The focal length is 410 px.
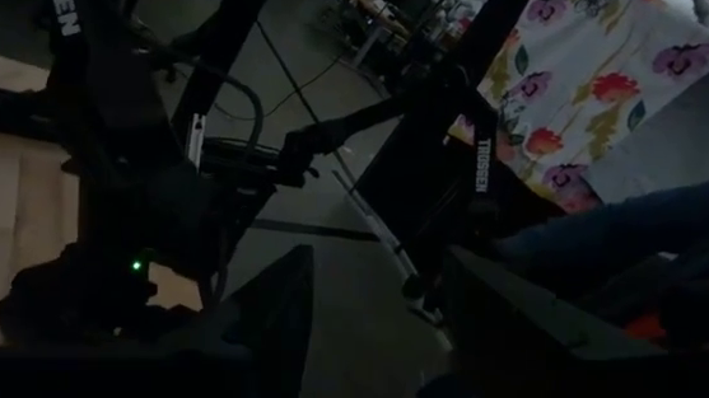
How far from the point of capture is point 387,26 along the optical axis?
4706 mm

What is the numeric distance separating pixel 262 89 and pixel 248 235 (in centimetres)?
157.9

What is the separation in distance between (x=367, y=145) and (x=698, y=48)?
2.30m

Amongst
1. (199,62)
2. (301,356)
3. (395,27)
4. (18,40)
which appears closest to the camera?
(301,356)

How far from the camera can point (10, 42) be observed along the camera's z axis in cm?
196.7

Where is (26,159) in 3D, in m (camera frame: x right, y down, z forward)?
(-0.429, -0.051, 0.521)

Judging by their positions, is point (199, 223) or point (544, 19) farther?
point (544, 19)

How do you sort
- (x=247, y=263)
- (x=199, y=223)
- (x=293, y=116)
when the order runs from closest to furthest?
(x=199, y=223)
(x=247, y=263)
(x=293, y=116)

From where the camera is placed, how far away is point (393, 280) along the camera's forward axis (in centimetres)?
235.1

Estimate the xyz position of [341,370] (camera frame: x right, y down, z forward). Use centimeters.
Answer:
(-5.3, 69.1, 165.6)

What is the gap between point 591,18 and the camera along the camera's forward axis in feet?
6.36

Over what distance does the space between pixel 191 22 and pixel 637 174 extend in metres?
3.28

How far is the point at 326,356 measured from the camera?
1670mm

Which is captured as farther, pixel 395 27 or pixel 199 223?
pixel 395 27

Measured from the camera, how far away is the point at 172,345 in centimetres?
5.5

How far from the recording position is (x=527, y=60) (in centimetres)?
211.6

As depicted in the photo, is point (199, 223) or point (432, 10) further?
point (432, 10)

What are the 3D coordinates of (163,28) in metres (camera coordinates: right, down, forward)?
(-1.394, -1.243, 2.944)

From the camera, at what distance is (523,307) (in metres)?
0.07

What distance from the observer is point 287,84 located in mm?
3452

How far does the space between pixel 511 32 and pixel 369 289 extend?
154.5 centimetres

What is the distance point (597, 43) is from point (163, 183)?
2179mm

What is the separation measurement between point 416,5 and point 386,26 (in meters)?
0.55
